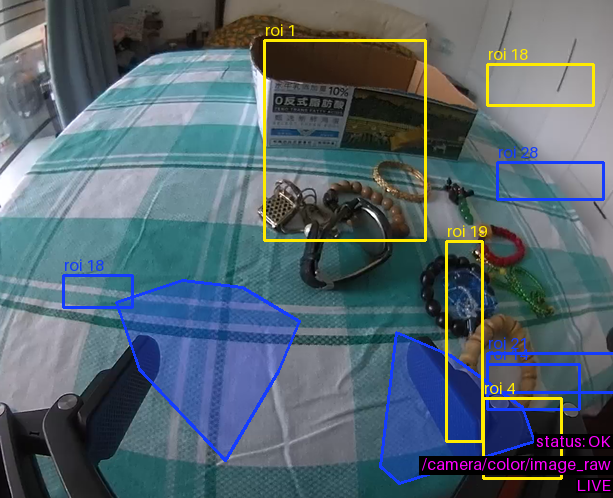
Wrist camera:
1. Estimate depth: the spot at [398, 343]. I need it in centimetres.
Roughly 18.4 cm
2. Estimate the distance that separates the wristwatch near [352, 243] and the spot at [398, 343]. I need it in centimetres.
Roughly 8.9 cm
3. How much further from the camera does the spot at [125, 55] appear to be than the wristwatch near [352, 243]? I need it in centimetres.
Roughly 124.0 cm
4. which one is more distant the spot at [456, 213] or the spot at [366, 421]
The spot at [456, 213]
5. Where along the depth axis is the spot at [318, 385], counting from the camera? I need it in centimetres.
Roughly 15.9 cm
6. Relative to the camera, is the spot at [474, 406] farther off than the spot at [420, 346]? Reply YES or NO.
NO
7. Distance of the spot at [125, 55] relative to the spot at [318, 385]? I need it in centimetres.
Roughly 235.5 cm
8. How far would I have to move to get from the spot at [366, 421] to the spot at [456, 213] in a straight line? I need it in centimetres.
Roughly 23.7 cm
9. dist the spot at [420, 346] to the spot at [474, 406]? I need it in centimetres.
Roughly 3.7 cm
